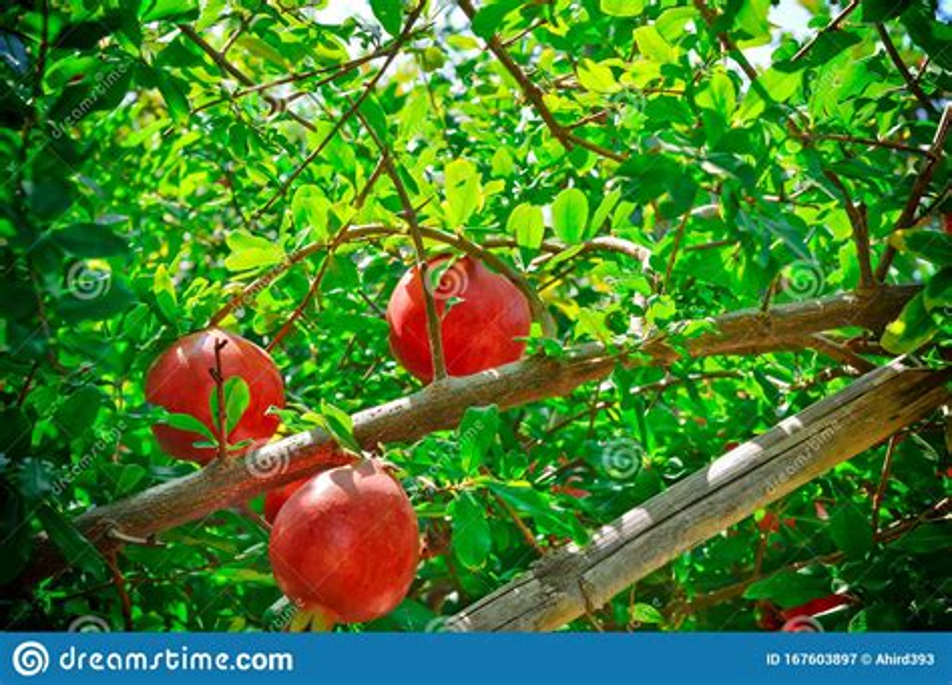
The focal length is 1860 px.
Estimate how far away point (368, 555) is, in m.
1.066
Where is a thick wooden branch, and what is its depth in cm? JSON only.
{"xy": [452, 406], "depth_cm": 115.1}
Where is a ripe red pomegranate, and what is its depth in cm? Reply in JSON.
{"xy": [346, 545], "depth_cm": 106.4}
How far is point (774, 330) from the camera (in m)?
1.231
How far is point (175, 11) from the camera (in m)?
1.084
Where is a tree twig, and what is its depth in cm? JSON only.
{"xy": [416, 252], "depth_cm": 118.9}
